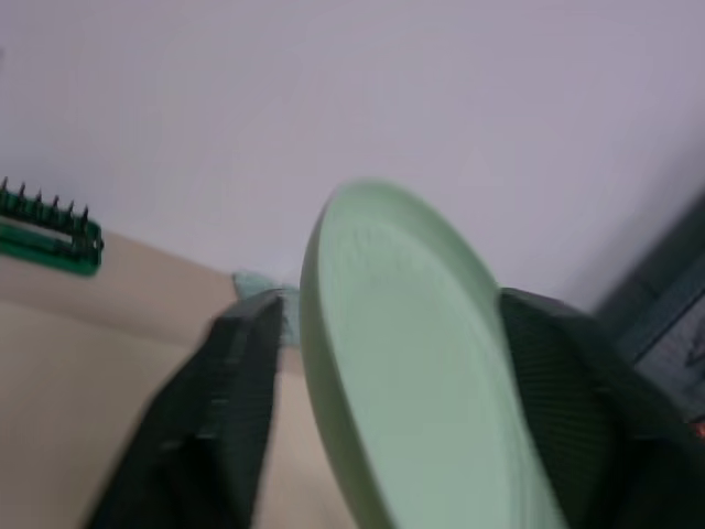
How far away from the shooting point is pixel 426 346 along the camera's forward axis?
8.40 inches

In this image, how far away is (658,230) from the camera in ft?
3.299

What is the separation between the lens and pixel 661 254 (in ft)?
2.989

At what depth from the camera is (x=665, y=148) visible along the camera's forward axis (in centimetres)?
85.9

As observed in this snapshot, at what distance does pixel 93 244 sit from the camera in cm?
47.4

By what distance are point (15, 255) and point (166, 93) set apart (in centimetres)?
23.1

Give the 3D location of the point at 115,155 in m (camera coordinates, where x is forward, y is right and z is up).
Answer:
(0.504, -0.279, 0.131)

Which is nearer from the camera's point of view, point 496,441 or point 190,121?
point 496,441

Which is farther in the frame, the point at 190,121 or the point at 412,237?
the point at 190,121

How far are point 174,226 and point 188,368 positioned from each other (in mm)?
554

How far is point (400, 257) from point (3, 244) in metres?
0.391

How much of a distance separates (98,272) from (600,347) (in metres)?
0.509

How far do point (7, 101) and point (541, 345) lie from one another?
560mm

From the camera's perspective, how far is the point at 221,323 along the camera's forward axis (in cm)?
8.0

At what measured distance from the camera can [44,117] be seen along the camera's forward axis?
0.458m

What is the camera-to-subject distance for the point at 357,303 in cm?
18.4

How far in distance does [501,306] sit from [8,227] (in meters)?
0.479

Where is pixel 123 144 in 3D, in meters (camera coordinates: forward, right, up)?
(0.501, -0.268, 0.143)

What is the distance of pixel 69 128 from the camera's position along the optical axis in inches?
18.59

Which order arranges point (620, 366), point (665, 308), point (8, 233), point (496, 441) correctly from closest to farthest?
1. point (620, 366)
2. point (496, 441)
3. point (8, 233)
4. point (665, 308)

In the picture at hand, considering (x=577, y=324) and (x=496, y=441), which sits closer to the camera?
(x=577, y=324)

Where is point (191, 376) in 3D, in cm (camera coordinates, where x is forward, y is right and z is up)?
(6.8, -2.5, -1.7)

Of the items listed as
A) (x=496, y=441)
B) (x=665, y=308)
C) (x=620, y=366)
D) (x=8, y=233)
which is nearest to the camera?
(x=620, y=366)
